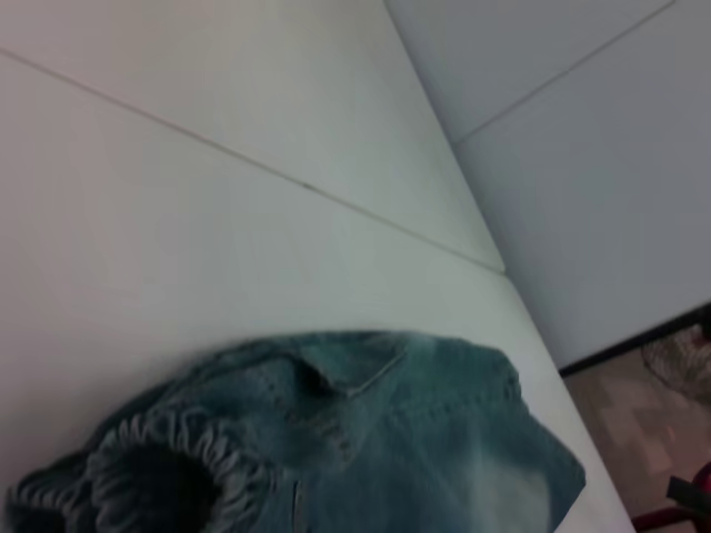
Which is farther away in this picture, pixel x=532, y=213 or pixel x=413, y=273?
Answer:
Pixel x=532, y=213.
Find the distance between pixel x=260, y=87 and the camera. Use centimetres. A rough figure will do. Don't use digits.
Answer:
Sixty centimetres.
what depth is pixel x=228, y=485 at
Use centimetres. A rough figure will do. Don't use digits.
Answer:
Twenty-three centimetres.
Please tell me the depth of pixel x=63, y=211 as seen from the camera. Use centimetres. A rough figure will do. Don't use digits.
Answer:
Thirty-four centimetres.
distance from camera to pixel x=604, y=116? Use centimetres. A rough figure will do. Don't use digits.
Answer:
Ninety-five centimetres.
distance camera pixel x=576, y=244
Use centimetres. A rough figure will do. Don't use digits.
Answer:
Ninety-five centimetres.
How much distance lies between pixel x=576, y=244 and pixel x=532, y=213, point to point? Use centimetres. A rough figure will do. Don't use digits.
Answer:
Eight centimetres.
